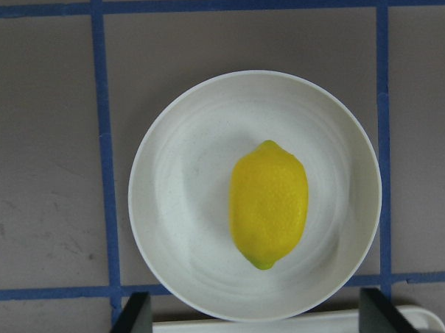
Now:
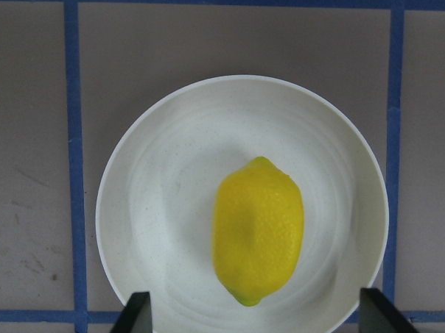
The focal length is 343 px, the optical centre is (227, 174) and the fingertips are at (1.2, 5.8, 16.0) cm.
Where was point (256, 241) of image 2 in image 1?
[268, 210]
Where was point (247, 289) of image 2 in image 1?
[262, 252]
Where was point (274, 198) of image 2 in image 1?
[282, 173]
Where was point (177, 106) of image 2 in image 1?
[194, 100]
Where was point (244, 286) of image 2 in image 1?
[259, 250]
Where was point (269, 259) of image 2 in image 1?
[280, 225]
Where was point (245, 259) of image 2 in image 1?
[260, 226]
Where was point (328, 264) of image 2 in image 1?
[330, 233]
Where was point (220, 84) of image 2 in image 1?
[230, 80]
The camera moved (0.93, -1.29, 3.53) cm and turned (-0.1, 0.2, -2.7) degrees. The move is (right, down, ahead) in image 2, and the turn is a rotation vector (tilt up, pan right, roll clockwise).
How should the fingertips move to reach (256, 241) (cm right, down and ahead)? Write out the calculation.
In image 1: (268, 210)
Lens distortion: small
Corrected for the turn = (268, 210) rotated by (0.1, -0.2, 2.7) degrees = (265, 211)
Disparity in y = 211 − 241 = -30 px
Pixels from centre = 211 − 174 = 37 px
Depth = (focal length × move down − pixels from centre × move ahead) / disparity = (343 × (-1.29) − 37 × 3.53) / (-30) = (-442.47 − 130.61) / (-30) = -573.08 / (-30) = 19.1 cm
Right of the camera = (x − centre x) × depth / focal length = (256 − 227) × 19.1 / 343 = 1.6 cm
Down from the camera = (y − centre y) × depth / focal length = (241 − 174) × 19.1 / 343 = 3.7 cm
From the fingertips = (right, down, depth) − fingertips = (1.6, 3.7, 19.1) − (1.2, 5.8, 16.0) = (0.4, -2.1, 3.1) cm
Between the fingers? no
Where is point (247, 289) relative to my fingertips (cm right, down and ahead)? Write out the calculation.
In image 1: (262, 252)
Lens distortion: small
Corrected for the turn = (262, 252) rotated by (0.1, -0.2, 2.7) degrees = (257, 253)
Disparity in y = 253 − 289 = -36 px
Pixels from centre = 253 − 174 = 79 px
Depth = (focal length × move down − pixels from centre × move ahead) / disparity = (343 × (-1.29) − 79 × 3.53) / (-36) = (-442.47 − 278.87) / (-36) = -721.34 / (-36) = 20.0 cm
Right of the camera = (x − centre x) × depth / focal length = (247 − 227) × 20.0 / 343 = 1.2 cm
Down from the camera = (y − centre y) × depth / focal length = (289 − 174) × 20.0 / 343 = 6.7 cm
From the fingertips = (right, down, depth) − fingertips = (1.2, 6.7, 20.0) − (1.2, 5.8, 16.0) = (0.0, 0.9, 4.0) cm
Between the fingers? no
